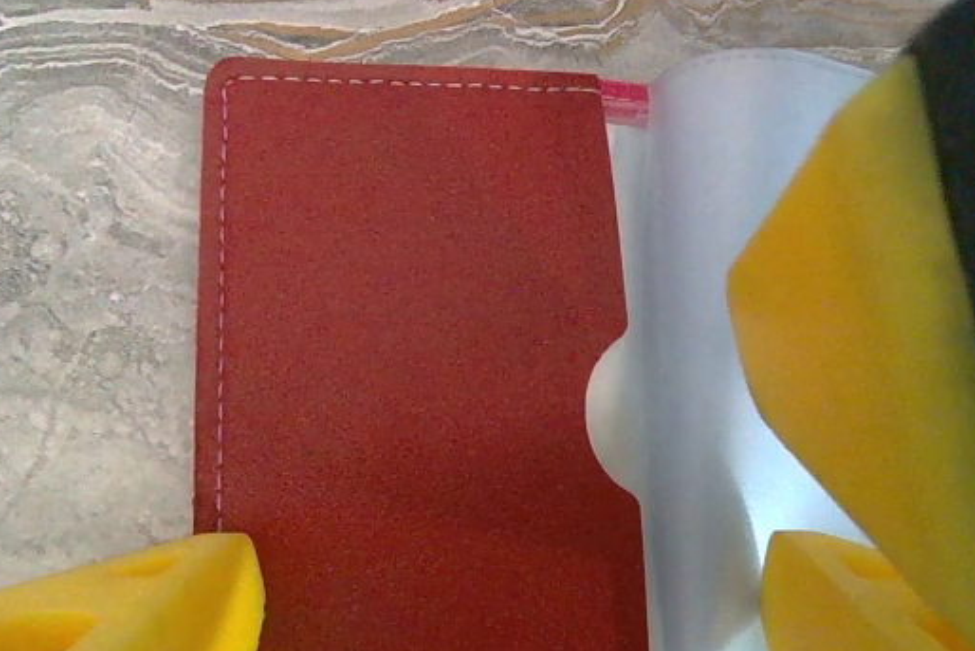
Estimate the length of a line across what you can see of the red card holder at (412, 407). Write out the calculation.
True span: about 5.3 cm
Edge pixels: (196, 403), (583, 403)
Span in the image = 583 - 196 = 387 px
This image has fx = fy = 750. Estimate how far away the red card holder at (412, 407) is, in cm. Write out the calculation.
Distance = focal length * true span / span in the image = 750 * 5.3 / 387 = 10.3 cm
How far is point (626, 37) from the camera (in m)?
0.13
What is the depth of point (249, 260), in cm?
10.5
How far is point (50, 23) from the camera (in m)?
0.11
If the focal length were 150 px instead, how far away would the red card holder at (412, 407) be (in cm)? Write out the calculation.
Distance = focal length * true span / span in the image = 150 * 5.3 / 387 = 2.1 cm
